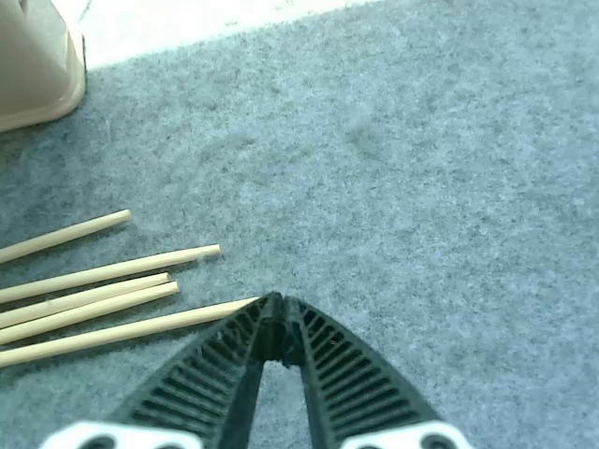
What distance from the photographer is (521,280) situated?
0.168 meters

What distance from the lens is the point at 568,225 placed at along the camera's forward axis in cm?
17.6

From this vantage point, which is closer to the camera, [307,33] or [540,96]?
[540,96]

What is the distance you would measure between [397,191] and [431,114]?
46mm

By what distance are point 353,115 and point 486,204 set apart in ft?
0.243

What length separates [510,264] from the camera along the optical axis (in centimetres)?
17.1

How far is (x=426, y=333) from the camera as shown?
16.1 centimetres

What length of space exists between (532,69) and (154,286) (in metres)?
0.206

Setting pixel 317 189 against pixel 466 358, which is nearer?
pixel 466 358

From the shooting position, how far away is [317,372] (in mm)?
93

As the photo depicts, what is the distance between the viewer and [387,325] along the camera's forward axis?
0.163m

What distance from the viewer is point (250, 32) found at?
0.231 m

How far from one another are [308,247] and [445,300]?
0.192 ft

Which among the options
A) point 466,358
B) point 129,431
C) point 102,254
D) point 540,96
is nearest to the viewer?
point 129,431

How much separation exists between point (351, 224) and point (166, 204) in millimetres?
83

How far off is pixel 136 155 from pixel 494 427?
187 millimetres

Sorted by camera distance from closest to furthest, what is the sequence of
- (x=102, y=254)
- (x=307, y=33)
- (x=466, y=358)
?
(x=466, y=358) → (x=102, y=254) → (x=307, y=33)

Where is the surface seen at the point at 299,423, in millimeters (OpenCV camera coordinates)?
(-4, 71, 150)

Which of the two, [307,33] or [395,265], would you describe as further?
[307,33]

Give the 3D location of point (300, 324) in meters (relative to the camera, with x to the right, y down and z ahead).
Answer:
(-0.002, 0.026, 0.110)

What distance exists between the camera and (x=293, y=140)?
20.0 cm

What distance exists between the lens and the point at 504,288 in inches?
6.56

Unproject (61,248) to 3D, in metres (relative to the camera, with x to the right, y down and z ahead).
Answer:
(-0.107, 0.010, 0.182)
